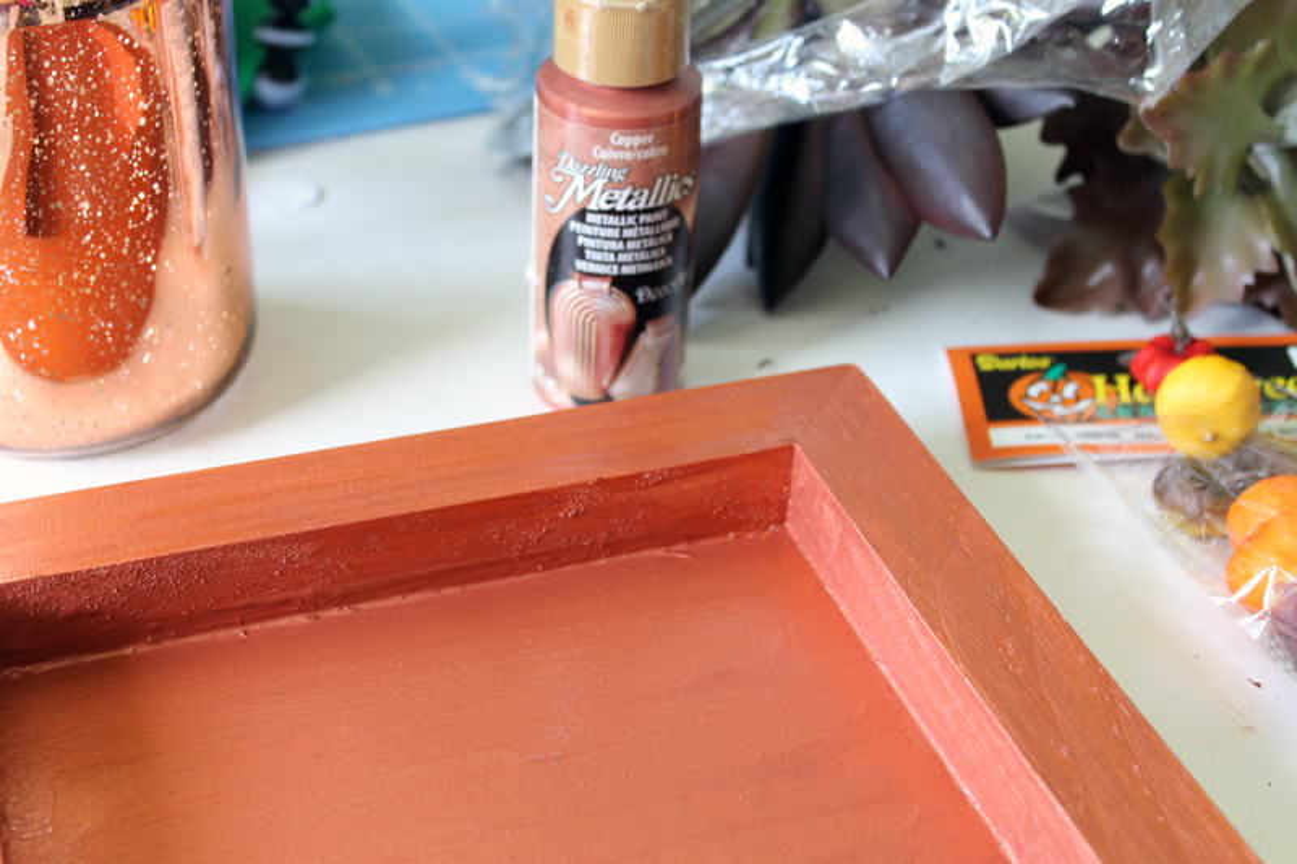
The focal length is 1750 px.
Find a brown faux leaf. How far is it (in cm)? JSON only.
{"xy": [1111, 242], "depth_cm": 47.3}
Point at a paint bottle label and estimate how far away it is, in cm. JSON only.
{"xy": [612, 256], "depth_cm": 40.0}
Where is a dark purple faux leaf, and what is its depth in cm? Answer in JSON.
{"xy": [788, 211], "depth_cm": 46.2}
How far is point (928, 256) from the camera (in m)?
0.50
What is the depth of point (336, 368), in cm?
45.1
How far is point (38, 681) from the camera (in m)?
0.36
